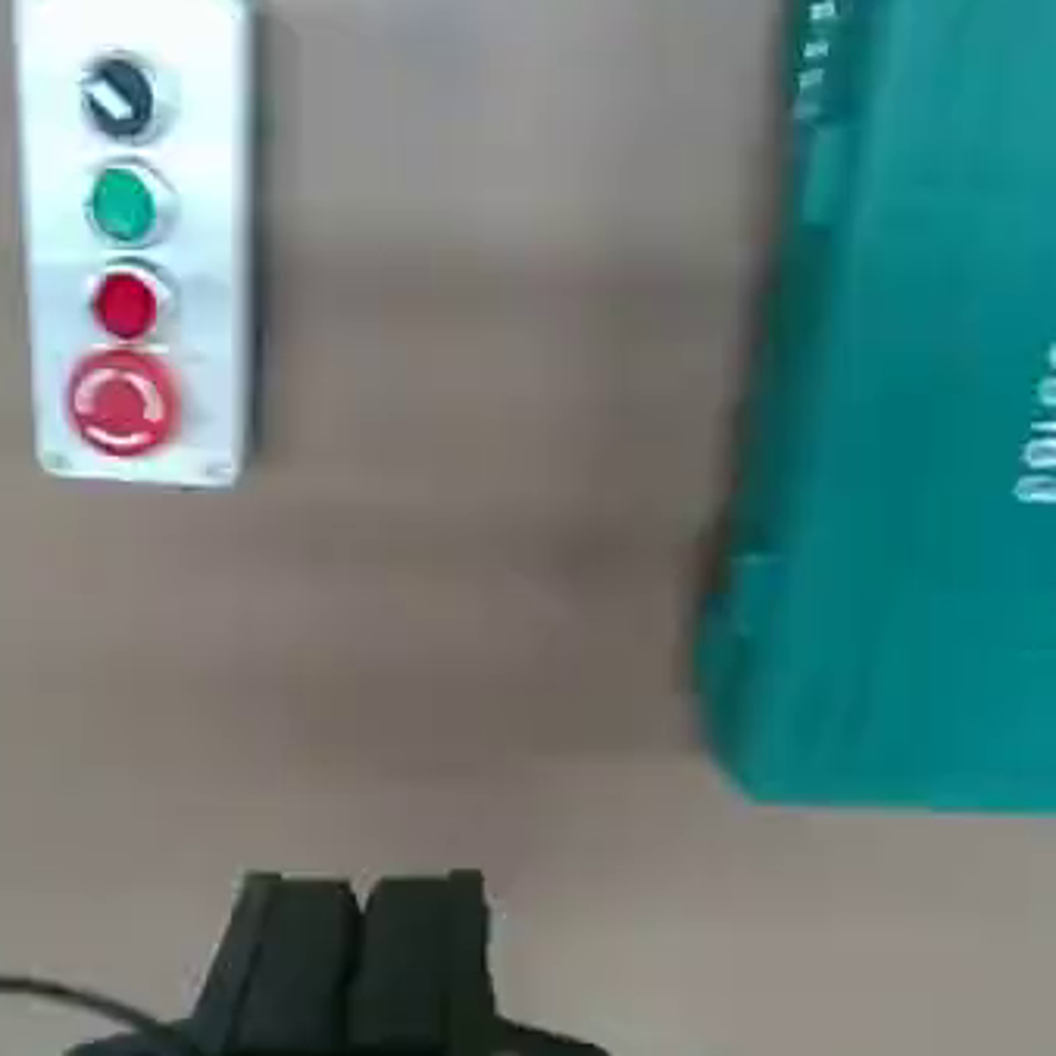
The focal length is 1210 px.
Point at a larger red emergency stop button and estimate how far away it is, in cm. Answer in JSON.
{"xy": [123, 388], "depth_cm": 41.8}
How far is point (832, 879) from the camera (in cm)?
60.0
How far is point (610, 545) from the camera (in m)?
0.53
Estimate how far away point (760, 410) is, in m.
0.47
